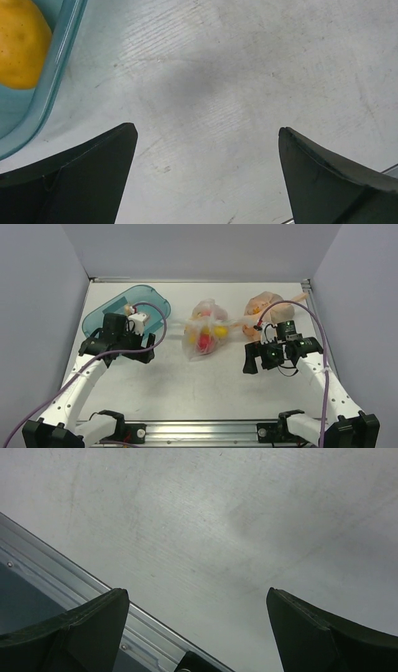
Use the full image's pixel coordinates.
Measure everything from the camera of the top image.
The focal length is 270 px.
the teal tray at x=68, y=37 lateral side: left
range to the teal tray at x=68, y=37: 20 centimetres
